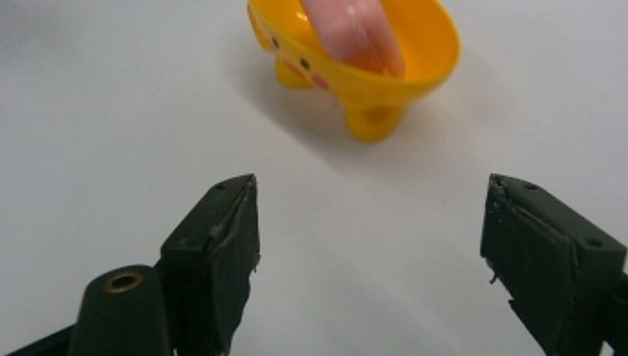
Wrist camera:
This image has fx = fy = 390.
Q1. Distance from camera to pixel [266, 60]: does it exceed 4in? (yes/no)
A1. yes

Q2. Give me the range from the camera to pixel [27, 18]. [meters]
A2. 0.310m

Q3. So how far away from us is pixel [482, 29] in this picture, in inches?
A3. 9.8in

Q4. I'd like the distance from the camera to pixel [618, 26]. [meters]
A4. 0.239m

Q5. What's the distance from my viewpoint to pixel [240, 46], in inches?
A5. 10.5in

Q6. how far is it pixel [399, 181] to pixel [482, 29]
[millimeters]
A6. 129mm

